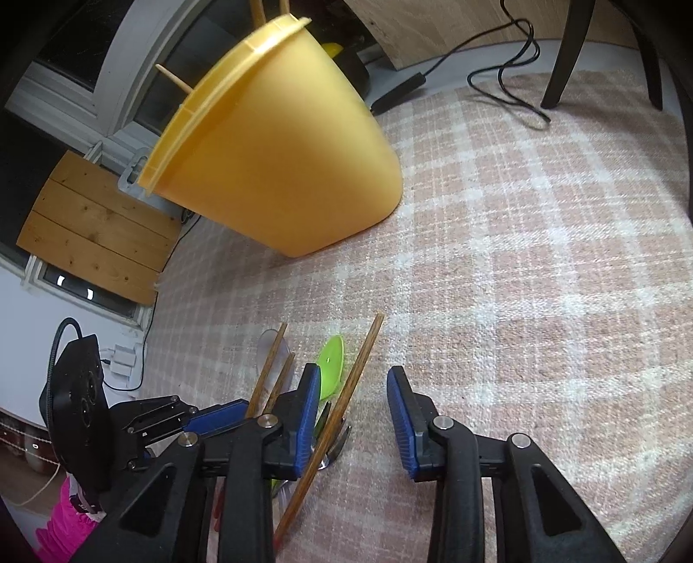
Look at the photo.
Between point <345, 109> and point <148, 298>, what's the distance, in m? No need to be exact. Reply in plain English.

About 0.64 meters, straight-line.

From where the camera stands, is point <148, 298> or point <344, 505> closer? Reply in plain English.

Point <344, 505> is closer.

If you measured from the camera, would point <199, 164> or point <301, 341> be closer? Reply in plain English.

Point <199, 164> sits closer.

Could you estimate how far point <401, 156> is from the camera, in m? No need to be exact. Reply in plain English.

It's 0.19 meters away.

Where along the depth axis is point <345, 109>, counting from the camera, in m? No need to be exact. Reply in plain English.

Estimated at 0.11 meters.

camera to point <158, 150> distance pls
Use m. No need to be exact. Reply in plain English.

0.10 meters from the camera.

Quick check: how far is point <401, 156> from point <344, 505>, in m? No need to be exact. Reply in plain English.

The distance is about 0.25 meters.

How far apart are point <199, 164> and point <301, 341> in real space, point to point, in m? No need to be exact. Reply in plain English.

Around 0.13 meters.

